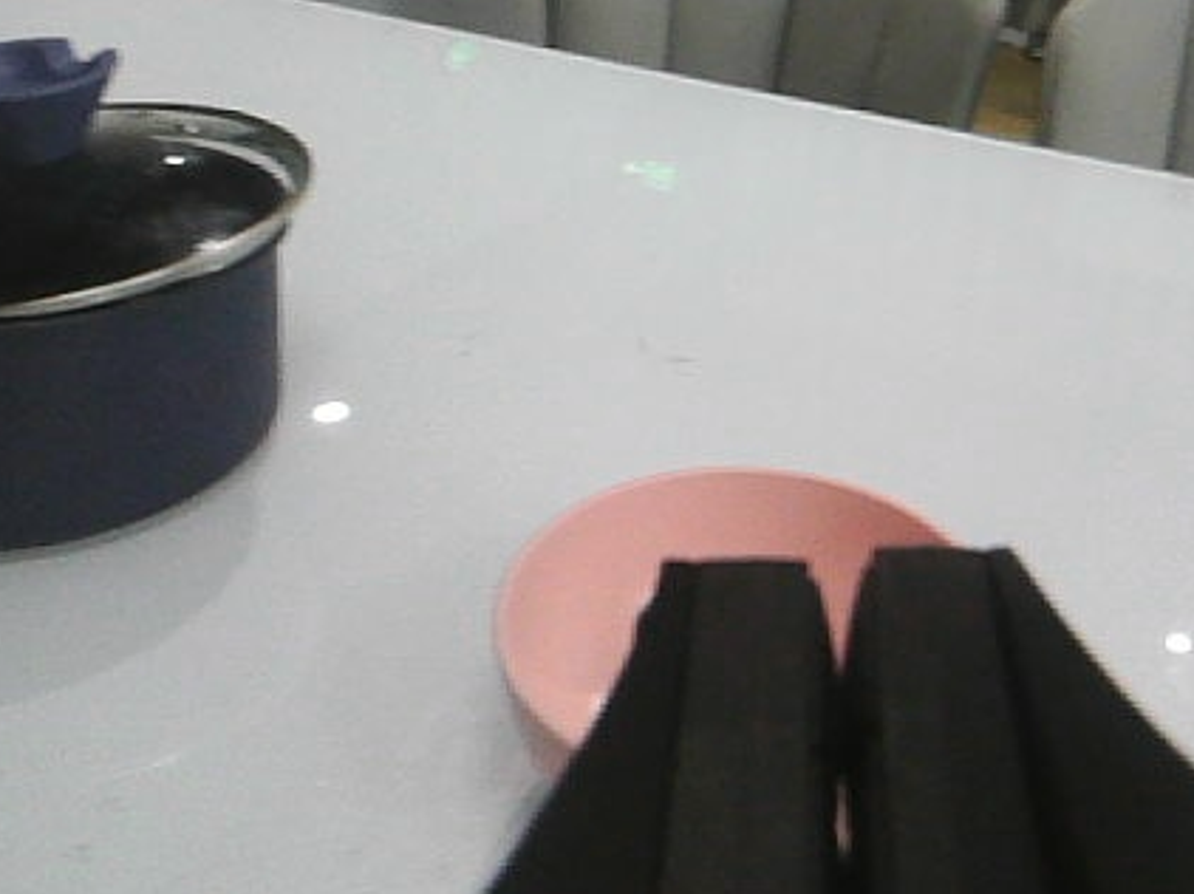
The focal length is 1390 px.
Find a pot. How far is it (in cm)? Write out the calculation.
Pixel: (94, 270)
Edges: (110, 52), (110, 527)
Apparent size = 527 - 52 = 475 px
Actual size: about 15.8 cm
Depth = focal length * actual size / apparent size = 1390 * 15.8 / 475 = 46.2 cm
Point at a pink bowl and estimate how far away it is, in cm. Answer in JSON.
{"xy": [584, 575], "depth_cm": 39.5}
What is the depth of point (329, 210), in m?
0.72
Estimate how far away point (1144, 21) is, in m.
1.28
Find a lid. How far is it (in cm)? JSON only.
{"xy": [157, 199], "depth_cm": 46.4}
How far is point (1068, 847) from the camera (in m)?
0.08
